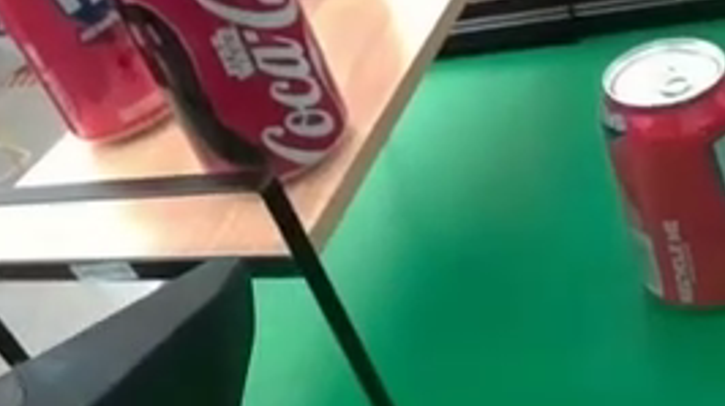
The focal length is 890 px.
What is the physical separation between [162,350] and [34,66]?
38.5 centimetres

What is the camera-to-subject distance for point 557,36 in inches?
27.41

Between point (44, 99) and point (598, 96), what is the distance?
318.7cm

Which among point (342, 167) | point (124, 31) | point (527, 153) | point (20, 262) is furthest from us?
point (527, 153)

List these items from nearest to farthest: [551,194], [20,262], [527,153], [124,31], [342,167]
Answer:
[342,167], [20,262], [124,31], [551,194], [527,153]

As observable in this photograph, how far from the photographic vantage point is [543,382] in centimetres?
43.0

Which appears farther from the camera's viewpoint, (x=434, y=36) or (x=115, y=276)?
(x=434, y=36)

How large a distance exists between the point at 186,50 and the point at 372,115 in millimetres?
98

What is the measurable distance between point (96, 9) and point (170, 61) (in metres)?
0.11

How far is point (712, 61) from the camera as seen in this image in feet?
1.23

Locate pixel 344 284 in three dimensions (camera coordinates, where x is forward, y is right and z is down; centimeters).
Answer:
(54.8, -0.9, 4.9)

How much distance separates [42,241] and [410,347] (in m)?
0.20

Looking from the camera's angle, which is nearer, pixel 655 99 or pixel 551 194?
pixel 655 99

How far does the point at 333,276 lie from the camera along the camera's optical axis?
0.56m

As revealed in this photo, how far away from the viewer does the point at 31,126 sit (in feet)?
10.80

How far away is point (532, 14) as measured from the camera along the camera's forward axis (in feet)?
2.33

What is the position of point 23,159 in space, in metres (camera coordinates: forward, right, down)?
(3.097, -1.139, -0.153)

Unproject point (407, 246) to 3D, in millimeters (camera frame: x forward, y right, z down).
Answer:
(554, 29, 27)

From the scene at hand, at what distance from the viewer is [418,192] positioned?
598 millimetres

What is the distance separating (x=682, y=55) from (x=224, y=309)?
335 mm

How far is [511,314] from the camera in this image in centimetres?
47.5

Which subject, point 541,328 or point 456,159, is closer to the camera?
point 541,328

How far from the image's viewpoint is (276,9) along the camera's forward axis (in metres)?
0.33
